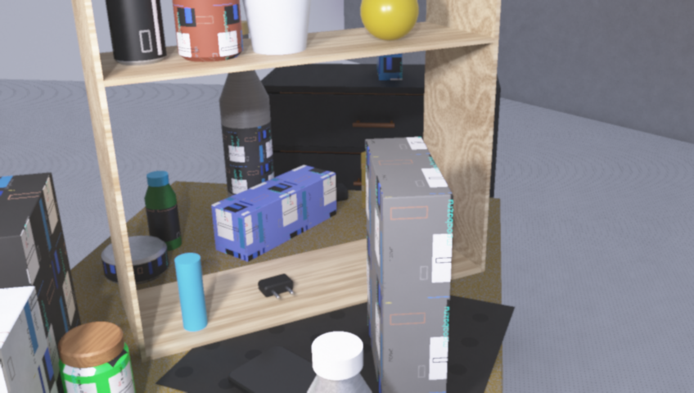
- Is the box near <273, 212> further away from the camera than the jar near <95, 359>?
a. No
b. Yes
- b
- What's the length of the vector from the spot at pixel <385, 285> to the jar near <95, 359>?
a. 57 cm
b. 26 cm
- b
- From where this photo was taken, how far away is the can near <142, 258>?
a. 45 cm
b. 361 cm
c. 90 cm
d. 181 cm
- c
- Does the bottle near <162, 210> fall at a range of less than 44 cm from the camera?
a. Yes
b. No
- b
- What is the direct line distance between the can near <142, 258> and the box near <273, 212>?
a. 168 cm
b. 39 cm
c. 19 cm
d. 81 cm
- c
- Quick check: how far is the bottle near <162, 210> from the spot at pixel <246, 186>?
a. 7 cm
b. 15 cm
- b
